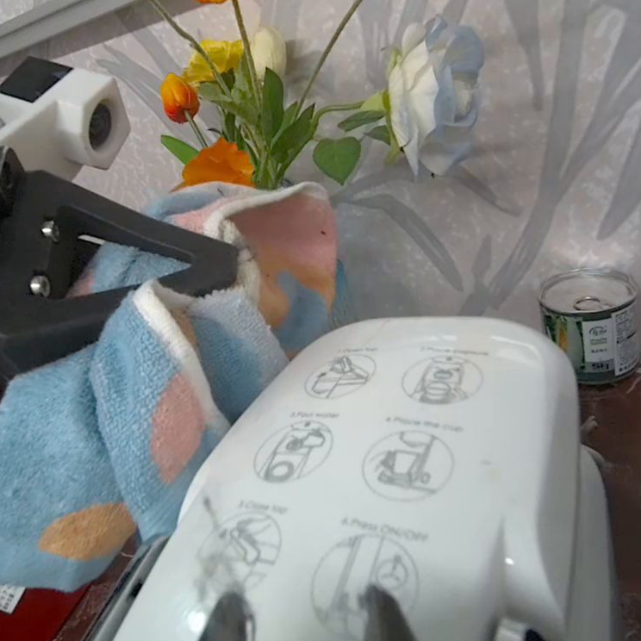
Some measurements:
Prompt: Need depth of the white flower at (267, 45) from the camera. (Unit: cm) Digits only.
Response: 51.3

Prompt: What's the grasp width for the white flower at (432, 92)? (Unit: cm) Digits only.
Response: 6.0

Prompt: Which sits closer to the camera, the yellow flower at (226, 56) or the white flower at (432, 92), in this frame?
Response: white flower

